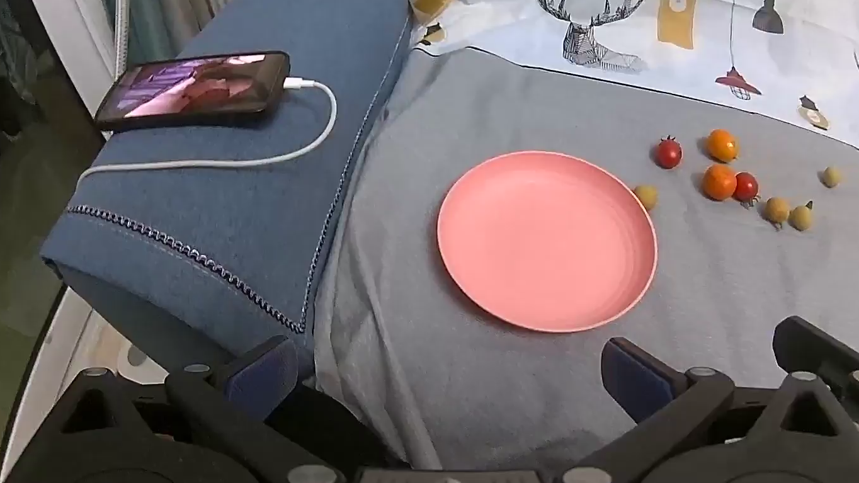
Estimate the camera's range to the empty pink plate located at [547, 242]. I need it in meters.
0.425 m from the camera.
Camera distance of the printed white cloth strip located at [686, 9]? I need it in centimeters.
About 62.2 cm from the camera.
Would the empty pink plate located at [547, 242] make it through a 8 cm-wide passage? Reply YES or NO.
NO.
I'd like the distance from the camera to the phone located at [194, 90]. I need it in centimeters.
The camera is 30.9 cm from the phone located at [194, 90].
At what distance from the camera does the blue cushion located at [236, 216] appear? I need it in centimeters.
Around 28.3 cm.
